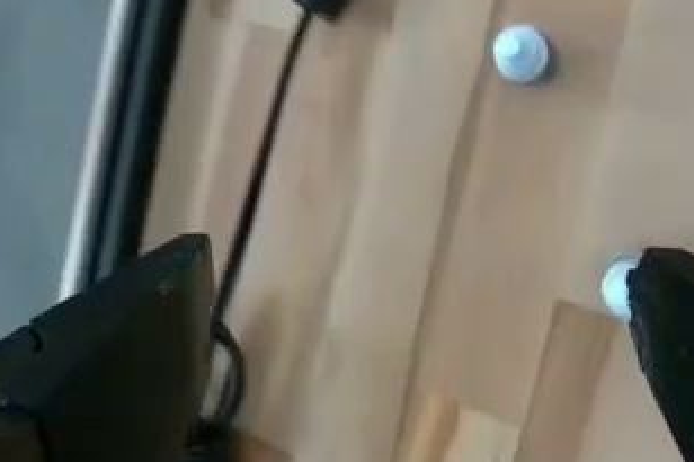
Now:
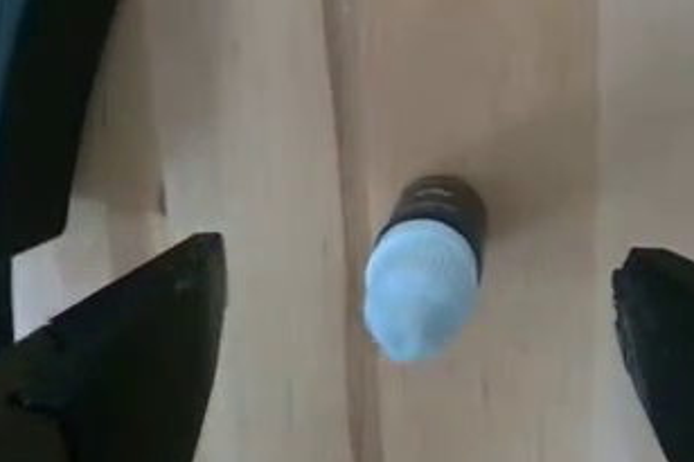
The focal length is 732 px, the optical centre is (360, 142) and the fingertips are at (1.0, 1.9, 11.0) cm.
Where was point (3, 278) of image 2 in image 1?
[304, 30]
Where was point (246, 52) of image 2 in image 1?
out of view
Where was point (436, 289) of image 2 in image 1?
[529, 57]
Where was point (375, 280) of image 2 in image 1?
[499, 42]
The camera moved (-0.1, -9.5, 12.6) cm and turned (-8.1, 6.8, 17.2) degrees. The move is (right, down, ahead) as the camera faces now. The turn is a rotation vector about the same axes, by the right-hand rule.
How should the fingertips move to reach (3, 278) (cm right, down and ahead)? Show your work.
Same point in image 1: (304, 30)
Lens distortion: small
Corrected for the turn = (304, 30) rotated by (8.1, -6.8, -17.2) degrees = (165, -44)
Parallax in y = -44 - 278 = -322 px
Pixels from centre = -44 - 142 = -186 px
Depth = (focal length * move down - pixels from centre * move ahead) / parallax = (732 * (-9.5) - (-186) * 12.6) / (-322) = (-6954 - (-2343.6)) / (-322) = -4610.4 / (-322) = 14.3 cm
Right of the camera = (x - centre x) * depth / focal length = (3 - 360) * 14.3 / 732 = -7.0 cm
Down from the camera = (y - centre y) * depth / focal length = (278 - 142) * 14.3 / 732 = 2.7 cm
Offset = (right, down, depth) - fingertips = (-7.0, 2.7, 14.3) - (1.0, 1.9, 11.0) = (-8.0, 0.8, 3.3) cm
Is that point where the fingertips would close? no
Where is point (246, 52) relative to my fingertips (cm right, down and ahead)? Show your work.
Same point in image 1: out of view, so can't triangulate
Depth by eye ≈ 14.0 cm
Right of the camera = (x - centre x) * depth / focal length = (246 - 360) * 14.0 / 732 = -2.2 cm
Down from the camera = (y - centre y) * depth / focal length = (52 - 142) * 14.0 / 732 = -1.7 cm
Offset = (right, down, depth) - fingertips = (-2.2, -1.7, 14.0) - (1.0, 1.9, 11.0) = (-3.2, -3.6, 3.0) cm
Is that point where the fingertips would close? no
